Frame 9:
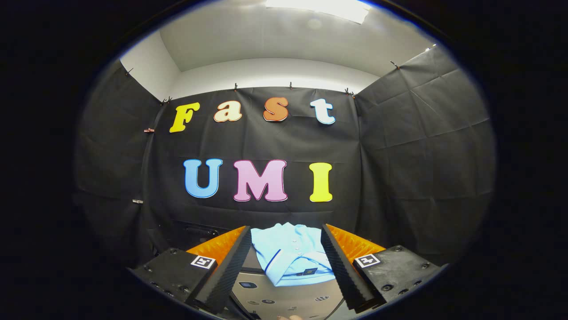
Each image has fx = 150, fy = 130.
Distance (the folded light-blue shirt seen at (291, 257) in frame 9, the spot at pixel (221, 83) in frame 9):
98.2 inches
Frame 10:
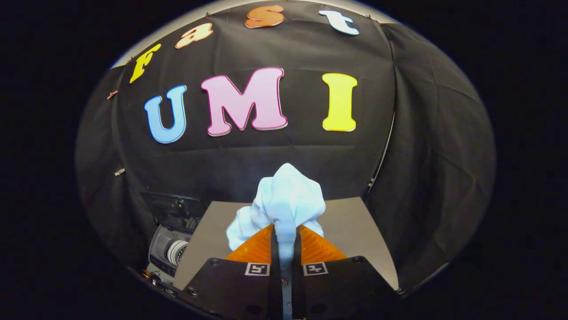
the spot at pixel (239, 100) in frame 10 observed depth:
20.7 inches
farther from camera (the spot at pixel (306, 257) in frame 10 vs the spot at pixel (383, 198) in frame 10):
the spot at pixel (383, 198) in frame 10
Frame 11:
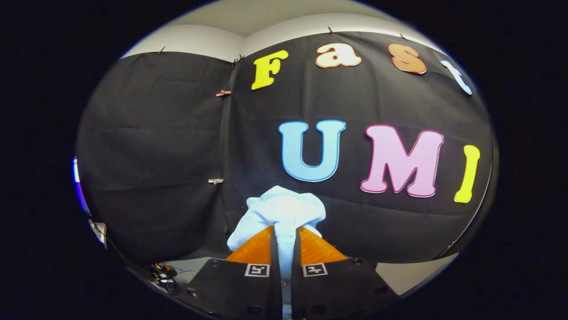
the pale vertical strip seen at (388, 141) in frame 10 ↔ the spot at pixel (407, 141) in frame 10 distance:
5.1 inches
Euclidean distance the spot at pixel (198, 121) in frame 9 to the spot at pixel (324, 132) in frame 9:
41.4 inches
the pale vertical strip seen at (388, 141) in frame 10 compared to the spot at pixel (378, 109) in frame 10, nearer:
the spot at pixel (378, 109) in frame 10
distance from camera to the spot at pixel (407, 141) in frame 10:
20.9 inches
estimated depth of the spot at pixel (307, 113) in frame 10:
22.6 inches
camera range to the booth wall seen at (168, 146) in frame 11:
26.3 inches
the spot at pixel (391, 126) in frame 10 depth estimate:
23.9 inches
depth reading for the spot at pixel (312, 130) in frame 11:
26.0 inches
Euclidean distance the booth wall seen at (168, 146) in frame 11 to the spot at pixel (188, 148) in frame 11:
5.7 inches
